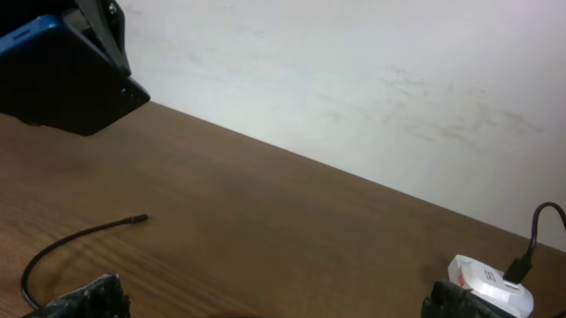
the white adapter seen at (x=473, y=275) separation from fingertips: 0.321 meters
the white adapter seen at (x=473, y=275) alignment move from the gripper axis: 0.203 meters to the right, then 0.161 meters down
